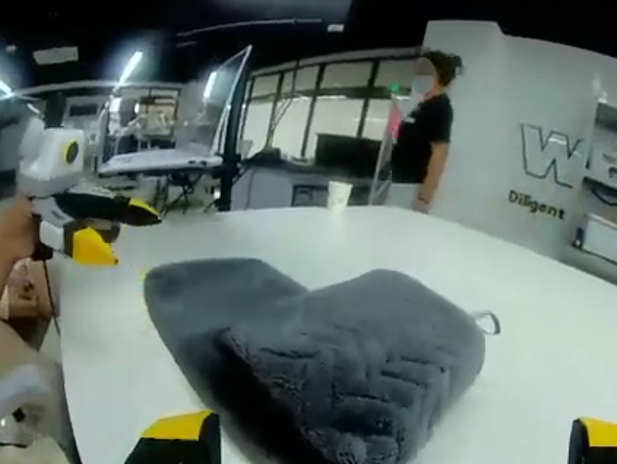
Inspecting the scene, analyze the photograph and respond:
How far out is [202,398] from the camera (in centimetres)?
18.6

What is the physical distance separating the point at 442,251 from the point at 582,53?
2834 millimetres

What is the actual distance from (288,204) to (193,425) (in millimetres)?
2362

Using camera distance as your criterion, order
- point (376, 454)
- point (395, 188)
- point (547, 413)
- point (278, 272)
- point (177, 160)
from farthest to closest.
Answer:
point (395, 188)
point (177, 160)
point (278, 272)
point (547, 413)
point (376, 454)

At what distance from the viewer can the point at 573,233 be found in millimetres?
1713

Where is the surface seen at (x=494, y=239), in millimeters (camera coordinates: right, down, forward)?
(654, 10, 958)

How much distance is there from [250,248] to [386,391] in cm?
40.4

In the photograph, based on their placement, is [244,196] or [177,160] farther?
[244,196]

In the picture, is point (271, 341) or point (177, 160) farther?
point (177, 160)

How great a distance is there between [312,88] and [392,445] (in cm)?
501.4

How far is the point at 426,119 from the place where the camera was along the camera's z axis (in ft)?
8.532

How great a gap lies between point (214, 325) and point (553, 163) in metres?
2.796

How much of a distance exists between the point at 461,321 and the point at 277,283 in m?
0.220

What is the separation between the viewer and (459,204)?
2574 mm

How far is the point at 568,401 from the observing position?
17.9 centimetres

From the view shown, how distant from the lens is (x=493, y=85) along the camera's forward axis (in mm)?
2248

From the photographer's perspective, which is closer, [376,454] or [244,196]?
[376,454]

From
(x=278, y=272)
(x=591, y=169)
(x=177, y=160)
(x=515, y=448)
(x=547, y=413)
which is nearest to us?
(x=515, y=448)

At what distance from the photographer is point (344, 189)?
89.6 centimetres

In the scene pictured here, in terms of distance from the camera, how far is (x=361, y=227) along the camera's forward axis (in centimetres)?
76.3

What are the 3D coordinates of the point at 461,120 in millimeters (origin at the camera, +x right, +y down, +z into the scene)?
(1325, -1079, 2478)

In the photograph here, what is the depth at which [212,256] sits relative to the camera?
17.87 inches

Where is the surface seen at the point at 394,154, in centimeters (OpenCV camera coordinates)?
(76.9, -74.4, 277.7)
